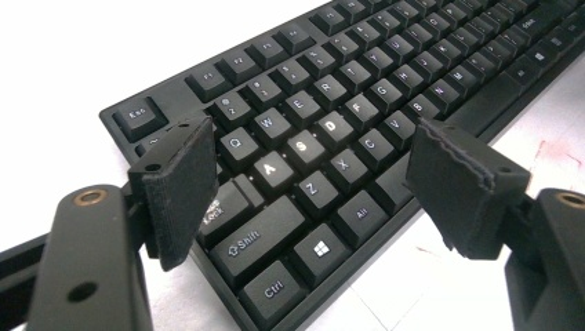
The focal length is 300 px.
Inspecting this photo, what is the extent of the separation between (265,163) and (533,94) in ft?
0.551

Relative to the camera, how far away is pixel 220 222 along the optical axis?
119 millimetres

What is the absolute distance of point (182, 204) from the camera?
0.082m

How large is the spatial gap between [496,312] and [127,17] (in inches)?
10.24

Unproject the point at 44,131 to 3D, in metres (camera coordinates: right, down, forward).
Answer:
(-0.123, -0.017, 0.148)

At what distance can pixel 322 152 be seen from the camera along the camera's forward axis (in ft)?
0.450

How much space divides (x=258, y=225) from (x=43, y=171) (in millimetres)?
106

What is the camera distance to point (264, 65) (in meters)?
0.160

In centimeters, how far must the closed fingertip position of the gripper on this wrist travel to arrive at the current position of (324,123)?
4.1

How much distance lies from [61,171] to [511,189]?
0.175 meters

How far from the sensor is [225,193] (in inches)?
4.90

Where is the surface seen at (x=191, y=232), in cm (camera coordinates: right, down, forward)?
(-3.0, 2.0, 8.7)

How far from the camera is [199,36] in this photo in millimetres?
190

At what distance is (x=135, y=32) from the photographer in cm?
18.6

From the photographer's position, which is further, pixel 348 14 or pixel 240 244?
pixel 348 14

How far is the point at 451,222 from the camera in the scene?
8.3cm

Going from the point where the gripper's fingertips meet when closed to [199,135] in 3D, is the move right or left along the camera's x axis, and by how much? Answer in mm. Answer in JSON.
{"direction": "left", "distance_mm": 34}

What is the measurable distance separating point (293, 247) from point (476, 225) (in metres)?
0.066

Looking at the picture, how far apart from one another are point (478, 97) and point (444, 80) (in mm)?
20

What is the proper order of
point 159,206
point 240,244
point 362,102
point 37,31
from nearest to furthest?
point 159,206 < point 240,244 < point 362,102 < point 37,31

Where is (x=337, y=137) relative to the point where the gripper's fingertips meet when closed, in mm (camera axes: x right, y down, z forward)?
(16, -9, 34)

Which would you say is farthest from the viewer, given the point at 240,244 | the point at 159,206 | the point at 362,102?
the point at 362,102

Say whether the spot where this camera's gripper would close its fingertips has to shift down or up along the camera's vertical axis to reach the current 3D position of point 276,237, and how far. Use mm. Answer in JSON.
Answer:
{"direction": "down", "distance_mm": 33}

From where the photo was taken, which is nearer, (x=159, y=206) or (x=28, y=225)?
(x=159, y=206)

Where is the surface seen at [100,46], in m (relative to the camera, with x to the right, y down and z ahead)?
(-0.115, -0.071, 0.177)

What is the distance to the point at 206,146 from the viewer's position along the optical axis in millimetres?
99
